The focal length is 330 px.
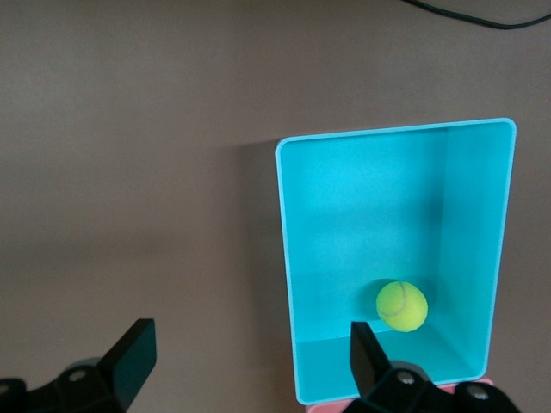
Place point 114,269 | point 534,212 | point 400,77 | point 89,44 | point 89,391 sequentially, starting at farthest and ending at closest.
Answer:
point 534,212 → point 114,269 → point 400,77 → point 89,44 → point 89,391

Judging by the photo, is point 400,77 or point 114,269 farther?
point 114,269

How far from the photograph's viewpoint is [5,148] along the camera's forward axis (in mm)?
379

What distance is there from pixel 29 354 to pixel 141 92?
1.268 ft

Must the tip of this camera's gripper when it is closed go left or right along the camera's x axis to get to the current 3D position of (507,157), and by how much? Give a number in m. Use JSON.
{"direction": "right", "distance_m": 0.246}

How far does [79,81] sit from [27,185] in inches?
5.49

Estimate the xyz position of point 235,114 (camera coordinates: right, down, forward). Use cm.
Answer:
(-5.0, -11.1, 39.5)

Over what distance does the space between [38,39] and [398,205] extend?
46.4 cm

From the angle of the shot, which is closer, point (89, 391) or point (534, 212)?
point (89, 391)

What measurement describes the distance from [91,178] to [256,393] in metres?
0.39

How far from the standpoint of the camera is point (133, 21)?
358 mm

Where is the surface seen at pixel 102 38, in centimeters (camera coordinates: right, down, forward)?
(-19.0, -18.5, 35.9)

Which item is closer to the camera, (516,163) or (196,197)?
(196,197)

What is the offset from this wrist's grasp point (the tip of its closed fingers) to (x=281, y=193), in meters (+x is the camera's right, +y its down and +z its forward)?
(0.014, -0.074, 0.164)

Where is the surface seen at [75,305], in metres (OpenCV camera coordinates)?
(-0.269, 0.129, 0.438)

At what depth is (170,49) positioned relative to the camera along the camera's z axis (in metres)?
0.37

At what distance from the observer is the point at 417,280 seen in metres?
0.48

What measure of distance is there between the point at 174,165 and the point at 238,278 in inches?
6.72

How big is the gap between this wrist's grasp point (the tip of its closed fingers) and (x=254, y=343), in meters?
0.35

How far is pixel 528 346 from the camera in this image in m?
0.54

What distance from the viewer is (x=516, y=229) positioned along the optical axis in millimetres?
479

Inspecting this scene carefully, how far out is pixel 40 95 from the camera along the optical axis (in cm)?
36.8

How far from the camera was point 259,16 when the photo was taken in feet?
1.21

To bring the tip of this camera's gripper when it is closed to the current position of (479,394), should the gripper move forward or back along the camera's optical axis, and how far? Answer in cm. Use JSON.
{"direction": "back", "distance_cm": 7.0}

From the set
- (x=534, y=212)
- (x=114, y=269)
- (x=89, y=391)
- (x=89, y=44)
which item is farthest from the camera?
(x=534, y=212)

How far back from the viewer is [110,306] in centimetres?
44.4

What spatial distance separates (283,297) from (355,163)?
208 mm
